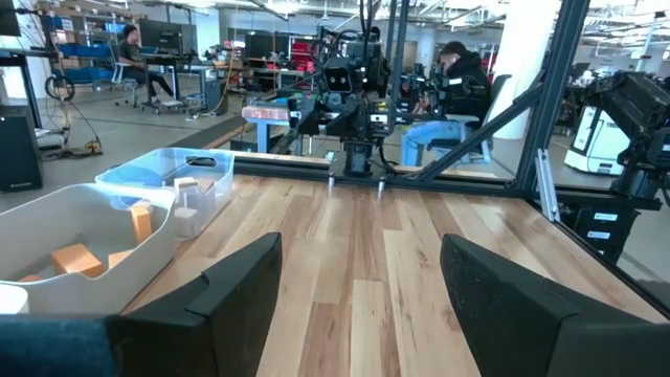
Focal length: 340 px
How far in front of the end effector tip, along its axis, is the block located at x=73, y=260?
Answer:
213 millimeters
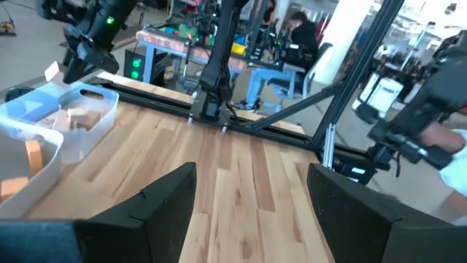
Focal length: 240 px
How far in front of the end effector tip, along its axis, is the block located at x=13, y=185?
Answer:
194 millimeters
